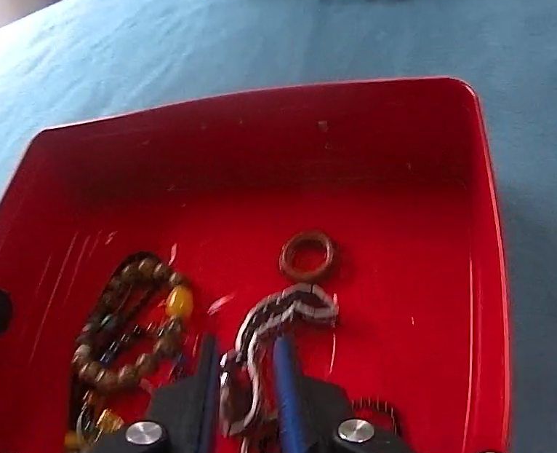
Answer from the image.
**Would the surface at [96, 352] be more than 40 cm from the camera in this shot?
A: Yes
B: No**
B

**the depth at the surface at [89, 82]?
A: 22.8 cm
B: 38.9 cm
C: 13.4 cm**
B

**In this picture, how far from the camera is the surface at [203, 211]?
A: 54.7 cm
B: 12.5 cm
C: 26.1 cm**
C

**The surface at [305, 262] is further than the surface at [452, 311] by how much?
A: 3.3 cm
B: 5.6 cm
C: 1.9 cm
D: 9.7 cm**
A

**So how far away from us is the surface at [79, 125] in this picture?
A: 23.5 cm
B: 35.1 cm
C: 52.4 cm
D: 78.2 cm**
A

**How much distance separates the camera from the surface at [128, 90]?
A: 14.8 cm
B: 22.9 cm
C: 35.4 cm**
C

